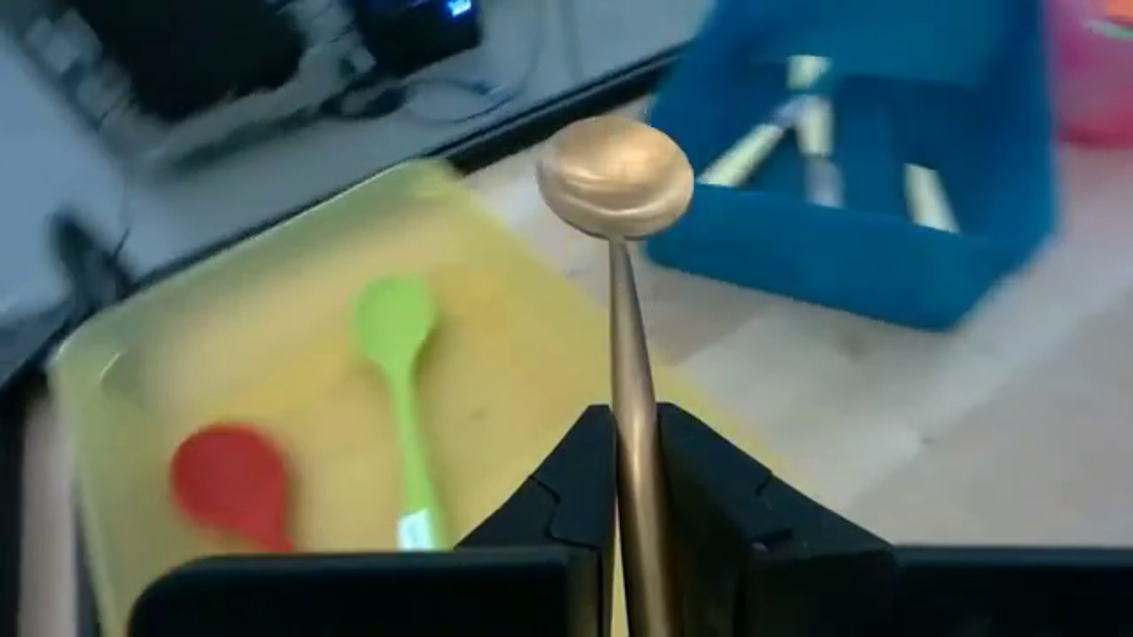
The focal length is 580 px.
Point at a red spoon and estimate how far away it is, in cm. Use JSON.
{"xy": [231, 468], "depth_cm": 24.4}
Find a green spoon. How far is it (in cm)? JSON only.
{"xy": [395, 317], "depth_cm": 28.5}
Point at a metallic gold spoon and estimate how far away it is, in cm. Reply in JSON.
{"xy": [615, 170], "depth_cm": 14.1}
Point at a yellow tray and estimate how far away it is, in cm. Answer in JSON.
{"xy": [225, 345], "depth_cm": 29.6}
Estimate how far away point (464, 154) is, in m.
0.39
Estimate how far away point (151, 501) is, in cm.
22.8
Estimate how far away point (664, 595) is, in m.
0.08
